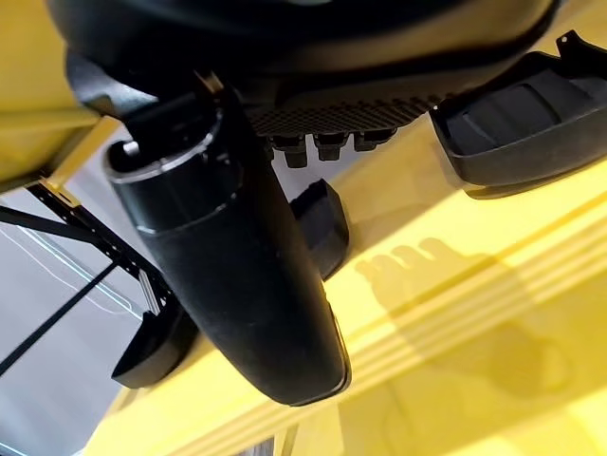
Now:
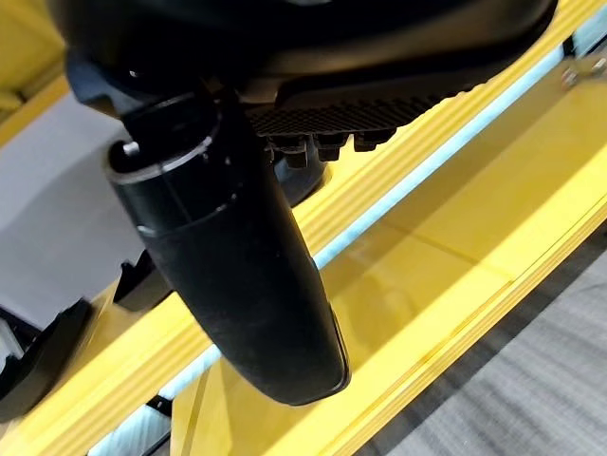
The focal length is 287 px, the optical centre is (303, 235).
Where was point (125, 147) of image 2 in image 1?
on the gripper
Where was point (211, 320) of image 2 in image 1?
on the gripper
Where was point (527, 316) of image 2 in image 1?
out of view
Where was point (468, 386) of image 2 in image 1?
out of view
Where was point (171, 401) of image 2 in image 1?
hidden
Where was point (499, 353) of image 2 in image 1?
out of view
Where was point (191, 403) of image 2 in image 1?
hidden
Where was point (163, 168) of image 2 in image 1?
on the gripper
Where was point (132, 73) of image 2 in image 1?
on the gripper
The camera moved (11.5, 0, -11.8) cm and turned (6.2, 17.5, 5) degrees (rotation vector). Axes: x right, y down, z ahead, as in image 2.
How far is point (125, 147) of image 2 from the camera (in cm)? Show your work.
Same point in image 1: it moves with the camera, so can't triangulate
Estimated depth ≈ 5.7 cm
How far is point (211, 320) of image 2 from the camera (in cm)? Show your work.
Same point in image 1: it moves with the camera, so can't triangulate
Estimated depth ≈ 6.7 cm
